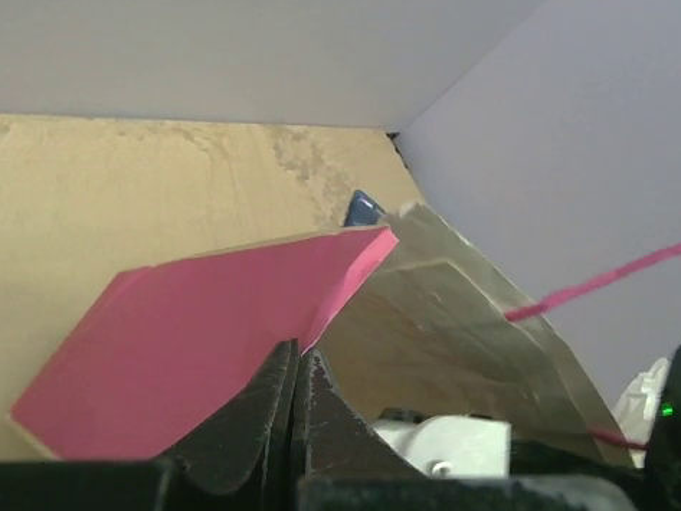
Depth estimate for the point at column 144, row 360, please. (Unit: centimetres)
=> Looks like 21.9 centimetres.
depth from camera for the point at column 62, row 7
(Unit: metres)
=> Roughly 0.401 metres from the viewpoint.
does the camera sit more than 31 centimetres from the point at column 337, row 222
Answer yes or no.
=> Yes
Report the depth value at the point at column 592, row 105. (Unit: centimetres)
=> Close to 72.2 centimetres.
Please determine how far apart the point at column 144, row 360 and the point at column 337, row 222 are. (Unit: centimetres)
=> Around 46.3 centimetres, point to point.
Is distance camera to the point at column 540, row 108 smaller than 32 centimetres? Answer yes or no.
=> No
